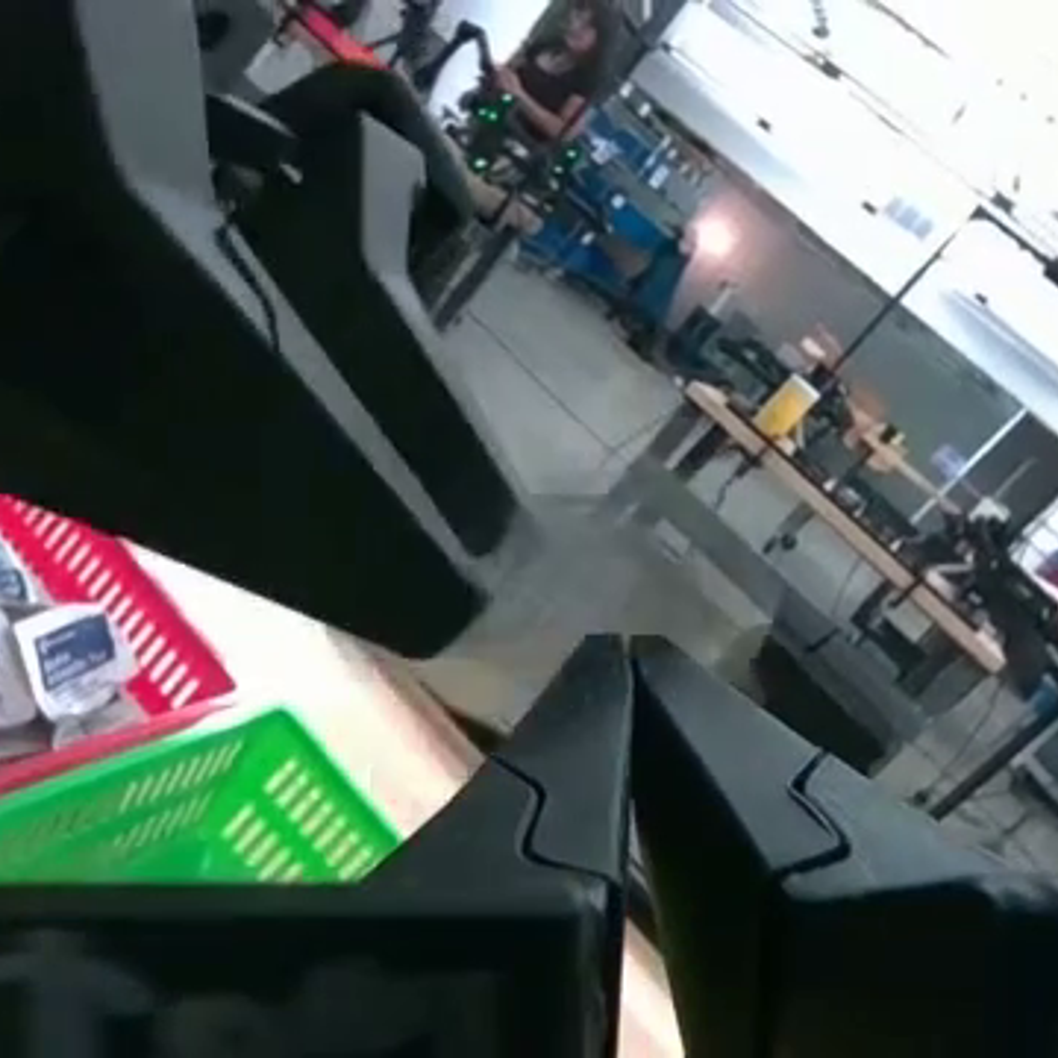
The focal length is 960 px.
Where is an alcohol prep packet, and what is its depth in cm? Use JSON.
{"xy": [74, 650], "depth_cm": 33.1}
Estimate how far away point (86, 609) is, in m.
0.339
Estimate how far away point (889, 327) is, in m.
4.146
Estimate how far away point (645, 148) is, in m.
4.509
